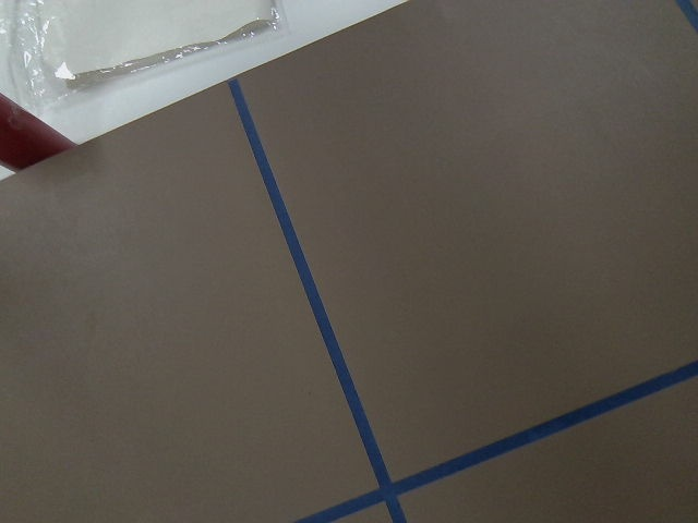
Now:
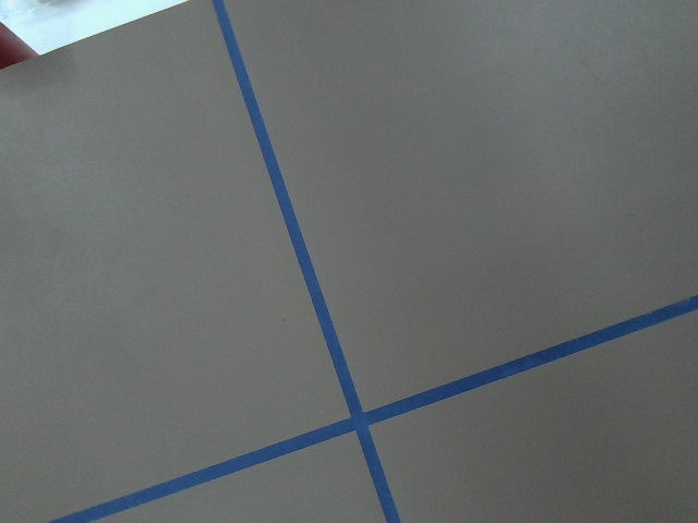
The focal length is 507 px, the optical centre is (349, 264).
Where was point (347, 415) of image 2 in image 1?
[375, 486]
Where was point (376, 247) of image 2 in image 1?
[397, 318]
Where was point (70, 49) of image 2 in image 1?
[103, 138]
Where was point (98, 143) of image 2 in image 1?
[128, 228]
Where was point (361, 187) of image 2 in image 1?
[379, 259]
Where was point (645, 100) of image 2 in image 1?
[656, 158]
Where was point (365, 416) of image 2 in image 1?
[394, 487]
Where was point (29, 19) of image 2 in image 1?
[59, 105]
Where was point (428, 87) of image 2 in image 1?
[438, 157]
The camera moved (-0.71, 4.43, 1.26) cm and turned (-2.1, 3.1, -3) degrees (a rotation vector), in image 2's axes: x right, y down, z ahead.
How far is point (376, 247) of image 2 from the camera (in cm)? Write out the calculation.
Same point in image 1: (397, 318)
Lens distortion: small
With the camera's turn undone = (397, 318) rotated by (2.1, -3.1, 3) degrees = (367, 301)
Disparity in y = 301 - 247 = 54 px
Pixels from centre = 301 - 264 = 37 px
Depth = (focal length * move down - pixels from centre * move ahead) / disparity = (507 * 4.43 - 37 * 1.26) / 54 = (2246.01 - 46.62) / 54 = 2199.39 / 54 = 40.7 cm
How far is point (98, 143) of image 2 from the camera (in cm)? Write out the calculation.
Same point in image 1: (128, 228)
Lens distortion: small
With the camera's turn undone = (128, 228) rotated by (2.1, -3.1, 3) degrees = (96, 195)
Disparity in y = 195 - 143 = 52 px
Pixels from centre = 195 - 264 = -69 px
Depth = (focal length * move down - pixels from centre * move ahead) / disparity = (507 * 4.43 - (-69) * 1.26) / 52 = (2246.01 - (-86.94)) / 52 = 2332.95 / 52 = 44.9 cm
